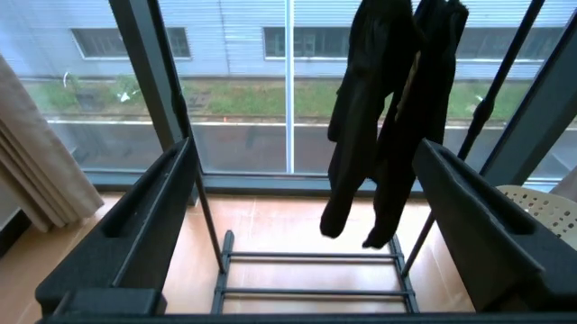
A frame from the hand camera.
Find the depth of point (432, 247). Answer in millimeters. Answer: It's roughly 1342 millimetres from the lens.
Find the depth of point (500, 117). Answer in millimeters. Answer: It's roughly 1087 millimetres from the lens.
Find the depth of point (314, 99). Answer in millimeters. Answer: It's roughly 1200 millimetres from the lens.
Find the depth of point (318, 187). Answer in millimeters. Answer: It's roughly 1555 millimetres from the lens.
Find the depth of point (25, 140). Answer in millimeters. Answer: It's roughly 922 millimetres from the lens.
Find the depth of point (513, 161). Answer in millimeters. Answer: It's roughly 1063 millimetres from the lens.
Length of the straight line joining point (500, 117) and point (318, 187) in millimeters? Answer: Close to 845 millimetres.
